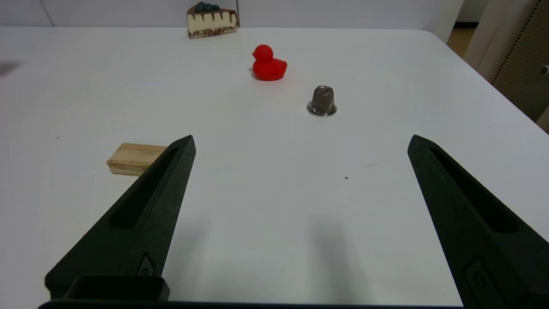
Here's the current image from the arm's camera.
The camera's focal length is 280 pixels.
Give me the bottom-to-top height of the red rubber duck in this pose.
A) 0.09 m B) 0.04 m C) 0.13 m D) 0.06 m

B

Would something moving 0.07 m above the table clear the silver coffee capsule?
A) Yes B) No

A

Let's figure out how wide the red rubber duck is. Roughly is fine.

0.04 m

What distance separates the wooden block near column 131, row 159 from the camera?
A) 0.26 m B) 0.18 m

A

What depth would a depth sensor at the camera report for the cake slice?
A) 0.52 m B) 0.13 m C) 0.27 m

A

